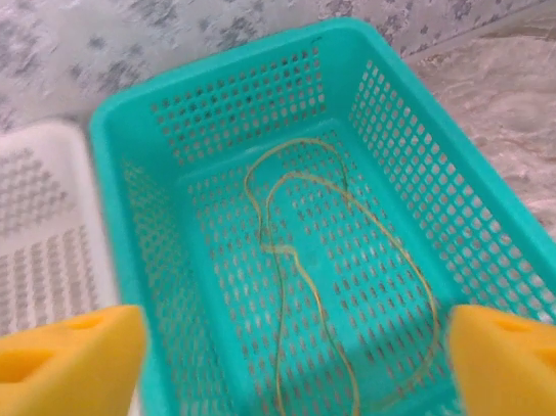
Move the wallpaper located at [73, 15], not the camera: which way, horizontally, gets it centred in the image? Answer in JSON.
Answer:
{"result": "right"}
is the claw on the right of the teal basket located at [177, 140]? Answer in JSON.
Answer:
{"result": true}
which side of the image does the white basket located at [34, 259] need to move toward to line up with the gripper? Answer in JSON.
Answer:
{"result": "right"}
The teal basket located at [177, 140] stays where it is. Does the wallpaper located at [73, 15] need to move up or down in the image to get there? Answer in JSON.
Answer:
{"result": "down"}
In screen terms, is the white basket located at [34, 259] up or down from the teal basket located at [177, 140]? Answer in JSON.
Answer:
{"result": "down"}
